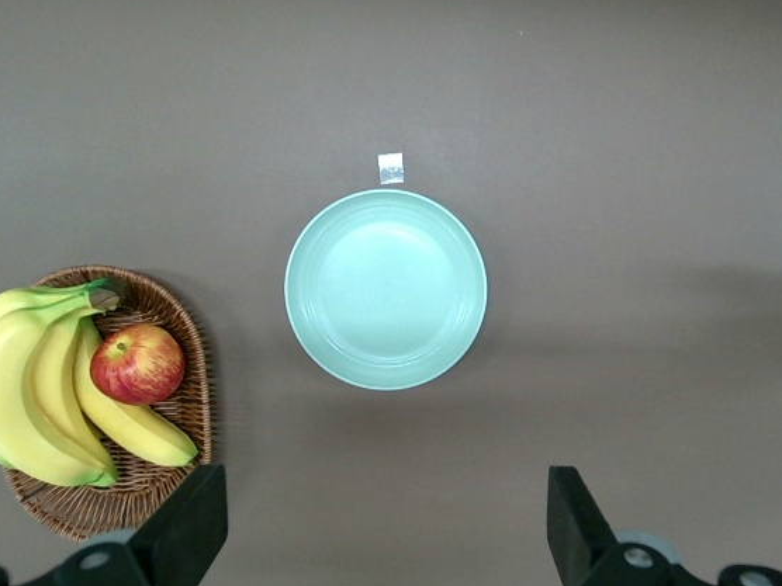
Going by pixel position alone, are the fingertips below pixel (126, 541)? no
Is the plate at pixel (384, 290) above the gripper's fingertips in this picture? yes
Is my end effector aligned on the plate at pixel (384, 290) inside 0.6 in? no
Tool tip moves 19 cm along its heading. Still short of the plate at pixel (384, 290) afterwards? yes
